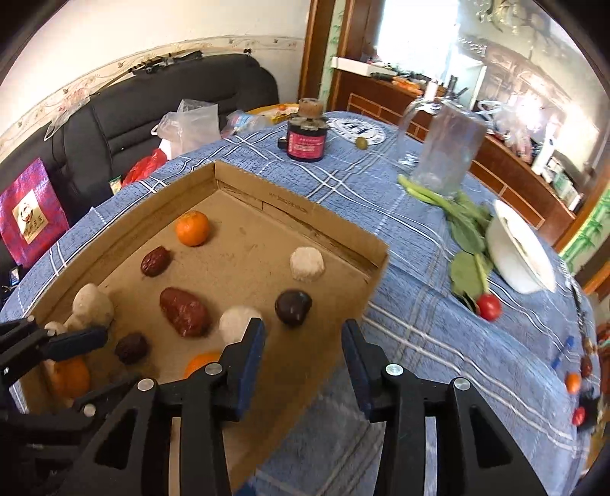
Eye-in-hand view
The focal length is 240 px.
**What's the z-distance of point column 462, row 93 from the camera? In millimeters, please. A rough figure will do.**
567 mm

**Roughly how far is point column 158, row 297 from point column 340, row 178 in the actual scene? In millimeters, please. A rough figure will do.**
249 mm

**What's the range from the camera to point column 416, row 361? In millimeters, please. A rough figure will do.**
158 mm

